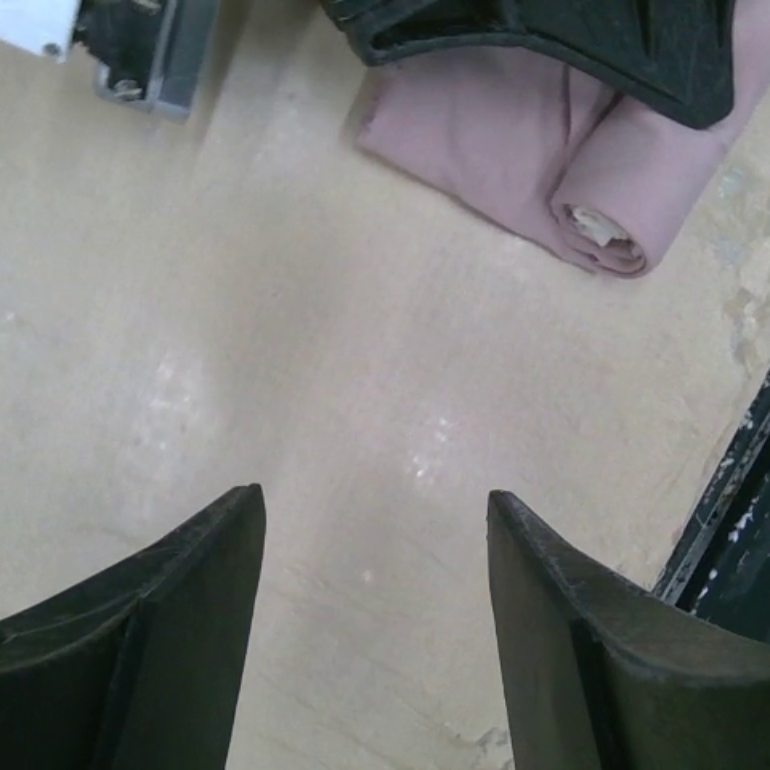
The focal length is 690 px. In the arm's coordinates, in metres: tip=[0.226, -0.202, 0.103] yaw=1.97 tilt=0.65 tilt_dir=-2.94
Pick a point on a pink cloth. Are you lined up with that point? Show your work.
Pink cloth: pixel (557, 156)
Spot straight below the gripper: (344, 402)
Offset right in the picture: about 0.070 m
Offset up in the picture: about 0.082 m
Picture right, in the arm's axes = (cos(yaw), sin(yaw)) = (cos(1.97), sin(1.97)) = (-0.389, 0.921)
Picture up, in the arm's axes = (-sin(yaw), cos(yaw)) = (-0.921, -0.389)
Move = offset right * picture right + offset up * picture up = 0.070 * (-0.389, 0.921) + 0.082 * (-0.921, -0.389) = (-0.103, 0.033) m
New position = tip + move = (0.226, -0.202) + (-0.103, 0.033) = (0.123, -0.169) m
Length of the move = sqrt((-0.103)^2 + 0.033^2) = 0.108 m
Lined up (within 0.02 m)? 0.108 >= 0.02, so no
